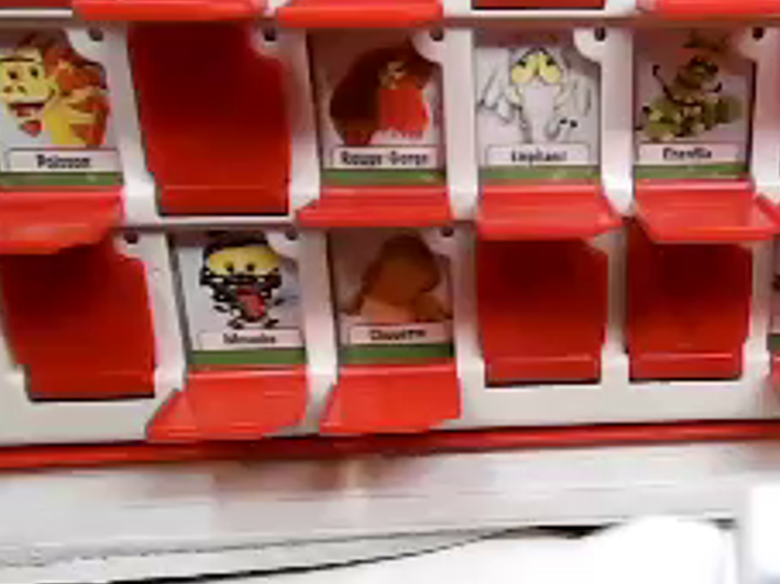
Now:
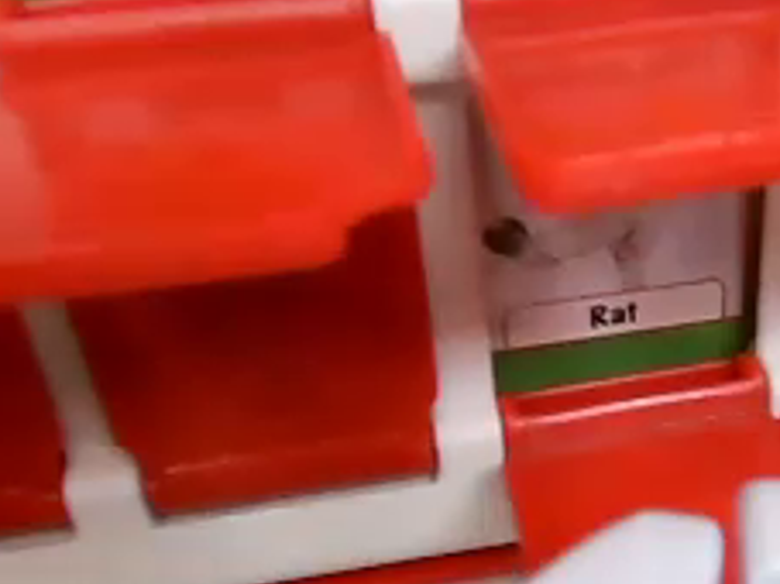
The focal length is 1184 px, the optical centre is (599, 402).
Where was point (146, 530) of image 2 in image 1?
[626, 385]
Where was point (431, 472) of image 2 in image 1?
[738, 375]
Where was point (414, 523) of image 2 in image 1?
[728, 400]
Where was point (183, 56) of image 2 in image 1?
[692, 198]
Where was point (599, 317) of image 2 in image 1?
out of view
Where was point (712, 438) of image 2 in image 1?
out of view
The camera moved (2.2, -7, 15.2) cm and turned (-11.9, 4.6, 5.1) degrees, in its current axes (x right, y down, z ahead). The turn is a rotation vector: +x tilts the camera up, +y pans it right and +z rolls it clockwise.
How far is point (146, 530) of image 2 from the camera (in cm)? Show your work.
Same point in image 1: (626, 385)
Lens distortion: small
Corrected for the turn = (626, 385) rotated by (11.9, -4.6, -5.1) degrees = (517, 137)
Parallax in y = 137 - 530 = -393 px
Pixels from centre = 137 - 402 = -265 px
Depth = (focal length × move down - pixels from centre × move ahead) / parallax = (1184 × (-7) - (-265) × 15.2) / (-393) = (-8288 - (-4028)) / (-393) = -4260 / (-393) = 10.8 cm
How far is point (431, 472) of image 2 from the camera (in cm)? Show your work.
Same point in image 1: (738, 375)
Lens distortion: small
Corrected for the turn = (738, 375) rotated by (11.9, -4.6, -5.1) degrees = (630, 117)
Parallax in y = 117 - 472 = -355 px
Pixels from centre = 117 - 402 = -285 px
Depth = (focal length × move down - pixels from centre × move ahead) / parallax = (1184 × (-7) - (-285) × 15.2) / (-355) = (-8288 - (-4332)) / (-355) = -3956 / (-355) = 11.1 cm
